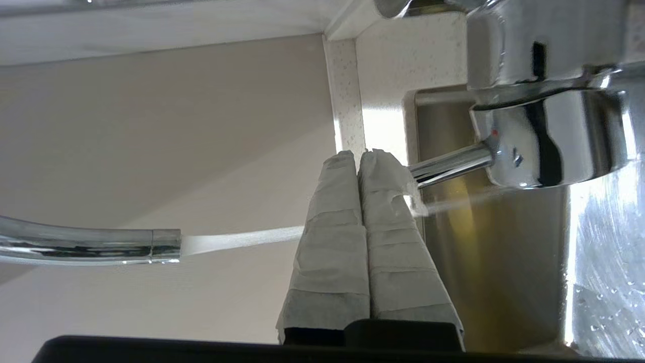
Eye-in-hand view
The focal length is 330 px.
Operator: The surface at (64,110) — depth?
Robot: Depth: 0.482 m.
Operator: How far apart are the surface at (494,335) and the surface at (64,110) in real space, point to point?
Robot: About 0.712 m.
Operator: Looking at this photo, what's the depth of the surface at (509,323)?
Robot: It's 0.454 m away.
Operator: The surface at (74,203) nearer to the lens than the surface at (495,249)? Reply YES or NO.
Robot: NO
